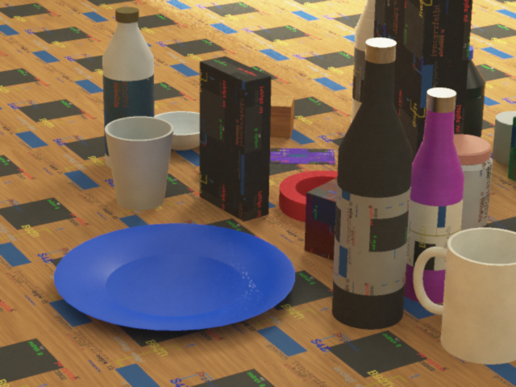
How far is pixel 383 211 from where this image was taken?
1.52m

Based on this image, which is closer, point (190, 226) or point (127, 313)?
point (127, 313)

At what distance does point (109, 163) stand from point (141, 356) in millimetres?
506

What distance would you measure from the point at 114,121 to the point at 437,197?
1.532 feet

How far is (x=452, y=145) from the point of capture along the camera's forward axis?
1581 mm

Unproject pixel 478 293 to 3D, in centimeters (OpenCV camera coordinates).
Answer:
(21.7, 9.9, 148.3)

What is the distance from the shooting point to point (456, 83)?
1.80 metres

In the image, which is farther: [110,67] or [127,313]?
[110,67]

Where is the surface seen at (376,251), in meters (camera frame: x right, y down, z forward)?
(0.121, 0.059, 1.538)

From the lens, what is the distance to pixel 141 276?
1.67m

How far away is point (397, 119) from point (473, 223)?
321 millimetres

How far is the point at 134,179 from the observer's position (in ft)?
5.99

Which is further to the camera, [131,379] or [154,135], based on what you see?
[154,135]

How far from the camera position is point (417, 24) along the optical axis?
178.4 cm

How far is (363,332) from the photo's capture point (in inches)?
61.71

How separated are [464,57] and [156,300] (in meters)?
0.48

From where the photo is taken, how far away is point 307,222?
1.73 meters
